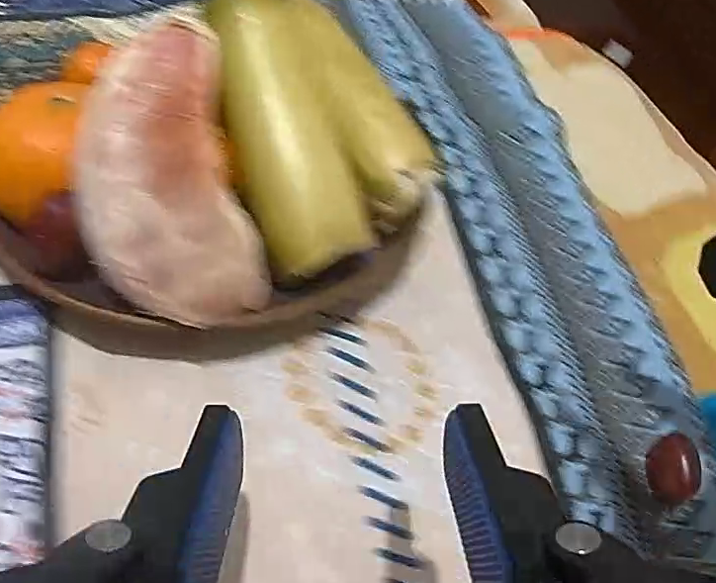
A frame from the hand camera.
Q1. Need depth of pixel [709, 264] from the camera.
A1. 0.124 m

Q2. Need depth of pixel [146, 242] from the camera.
A2. 0.162 m

Q3. Need depth of pixel [304, 541] from the camera.
A3. 0.168 m

Q4. Need depth of pixel [186, 373] from the camera.
A4. 0.193 m

Q5. Need depth of pixel [440, 326] from the camera.
A5. 0.233 m

Q6. Need depth of pixel [323, 110] from the camera.
A6. 0.203 m

